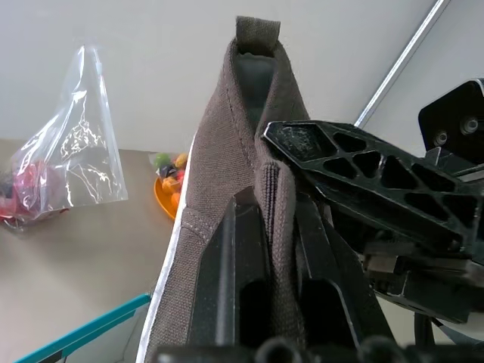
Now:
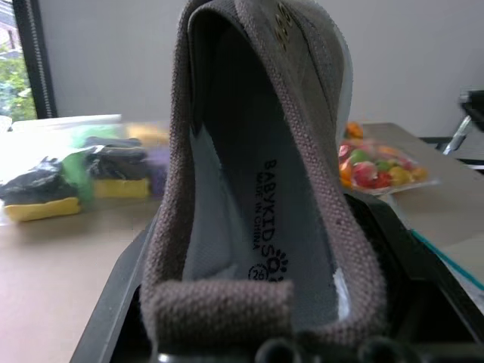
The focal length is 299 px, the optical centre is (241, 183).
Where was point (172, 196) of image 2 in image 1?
moved
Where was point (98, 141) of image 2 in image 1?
out of view
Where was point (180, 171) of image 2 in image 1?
moved
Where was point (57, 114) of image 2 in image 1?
out of view
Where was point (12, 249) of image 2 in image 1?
out of view
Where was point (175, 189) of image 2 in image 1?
moved
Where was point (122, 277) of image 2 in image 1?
moved
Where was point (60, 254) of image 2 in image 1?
out of view
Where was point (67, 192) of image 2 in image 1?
out of view
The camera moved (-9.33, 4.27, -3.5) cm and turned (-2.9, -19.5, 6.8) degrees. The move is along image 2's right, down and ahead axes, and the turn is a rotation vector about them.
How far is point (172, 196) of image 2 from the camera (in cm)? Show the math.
Match in image 1: it moved, so can't triangulate
Estimated depth ≈ 6.2 cm
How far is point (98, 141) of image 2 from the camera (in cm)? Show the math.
Match in image 1: out of view, so can't triangulate
Estimated depth ≈ 36.6 cm
